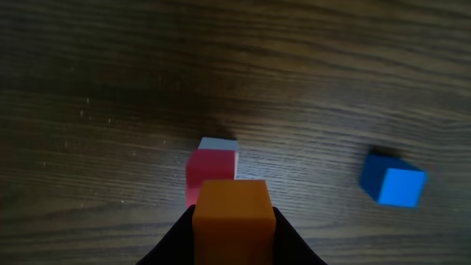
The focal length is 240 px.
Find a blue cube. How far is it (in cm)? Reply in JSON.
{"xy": [394, 186], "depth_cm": 15.4}
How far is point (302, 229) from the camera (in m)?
0.191
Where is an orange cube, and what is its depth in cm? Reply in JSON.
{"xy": [235, 210], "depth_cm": 8.2}
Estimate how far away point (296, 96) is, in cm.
16.5
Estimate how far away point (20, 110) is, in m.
0.169
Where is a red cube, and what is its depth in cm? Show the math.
Position in the image: (212, 171)
Edge pixels: (186, 178), (234, 178)
Span in the image = 234 - 186 = 48 px
Real span ~ 2.5 cm
Distance = focal length * real span / span in the image = 240 * 2.5 / 48 = 12.5 cm
